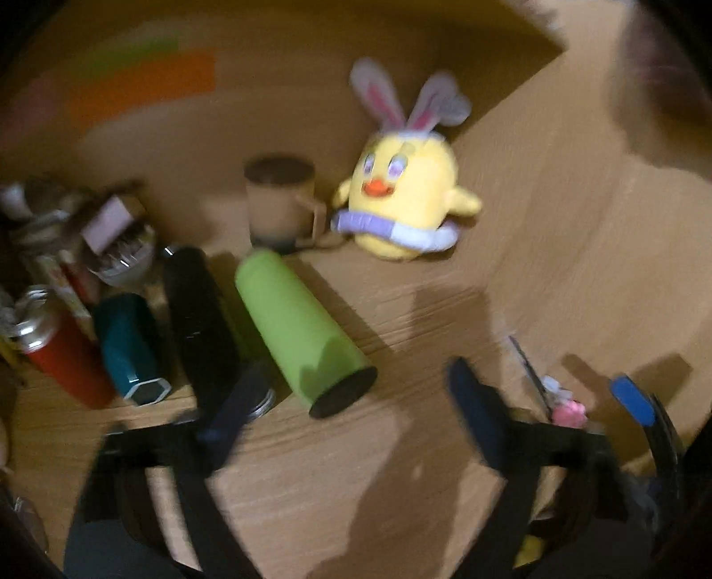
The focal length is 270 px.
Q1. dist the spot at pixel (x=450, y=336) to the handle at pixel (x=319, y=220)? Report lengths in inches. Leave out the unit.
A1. 8.3

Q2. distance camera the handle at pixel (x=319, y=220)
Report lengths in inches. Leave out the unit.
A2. 12.2

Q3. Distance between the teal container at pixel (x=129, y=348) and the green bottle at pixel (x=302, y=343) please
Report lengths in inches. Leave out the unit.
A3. 5.9

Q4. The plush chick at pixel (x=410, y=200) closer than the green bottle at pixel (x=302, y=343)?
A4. no

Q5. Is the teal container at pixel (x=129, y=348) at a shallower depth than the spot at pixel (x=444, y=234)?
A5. yes

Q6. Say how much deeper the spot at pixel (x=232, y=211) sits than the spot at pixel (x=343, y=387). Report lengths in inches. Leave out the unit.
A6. 6.9

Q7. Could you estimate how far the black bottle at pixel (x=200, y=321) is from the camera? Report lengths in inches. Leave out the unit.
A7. 7.8

